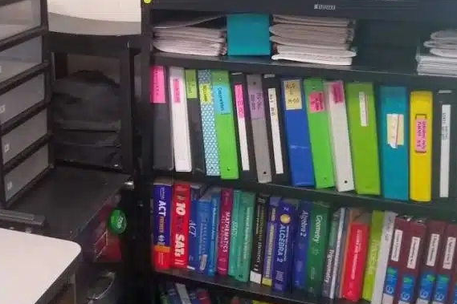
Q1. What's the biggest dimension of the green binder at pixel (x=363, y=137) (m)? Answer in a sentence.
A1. Based on the photo, the length of the green binder at pixel (x=363, y=137) is estimated at 0.29 m.

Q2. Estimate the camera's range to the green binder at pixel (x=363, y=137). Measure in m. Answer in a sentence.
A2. The green binder at pixel (x=363, y=137) is at a depth of 2.32 m.

